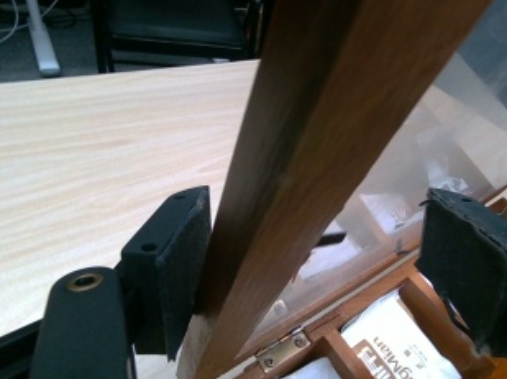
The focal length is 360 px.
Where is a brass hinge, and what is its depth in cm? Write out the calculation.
Location: (292, 343)
Endpoints: (259, 364), (305, 335)
Size in pixels = sqrt((305 - 259)^2 + (364 - 335)^2) = 54 px
Actual size ≈ 2.3 cm
Distance from the camera = focal length * actual size / size in pixels = 360 * 2.3 / 54 = 15.3 cm
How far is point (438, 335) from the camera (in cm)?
18.2
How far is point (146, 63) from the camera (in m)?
1.382
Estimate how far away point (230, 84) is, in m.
0.405
